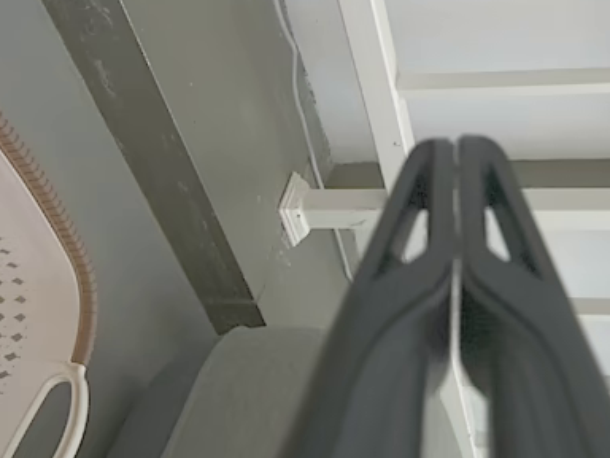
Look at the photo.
farther object (point (297, 45) | point (3, 247)): point (297, 45)
point (175, 344) depth (from camera): 93.7 centimetres
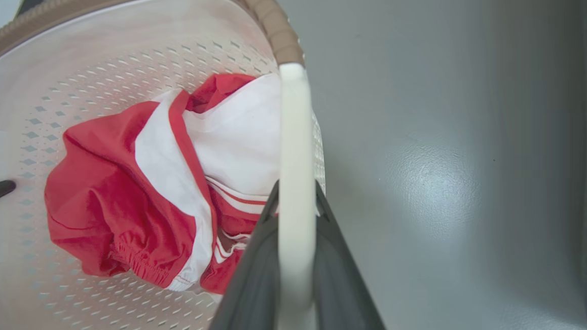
farther object (point (17, 239) | point (44, 71)): point (17, 239)
point (474, 174) depth (from camera): 19.3 centimetres
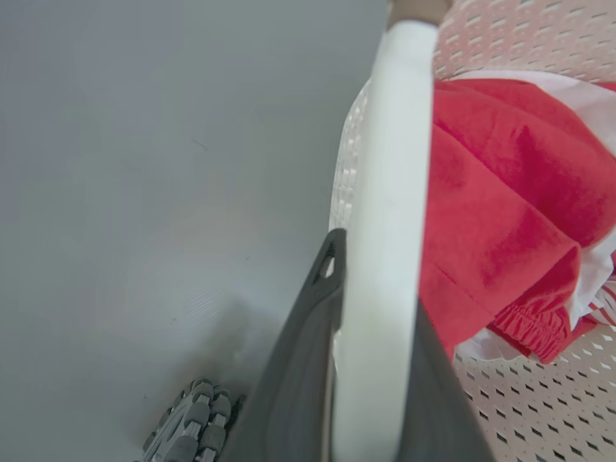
farther object (point (157, 197) | point (608, 264)): point (157, 197)
point (265, 21) depth (from camera): 19.5 centimetres
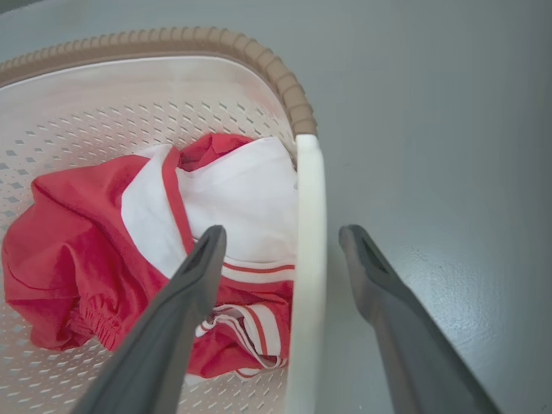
farther object (point (531, 78) | point (66, 167)): point (66, 167)
point (269, 200) depth (from camera): 21.1 centimetres
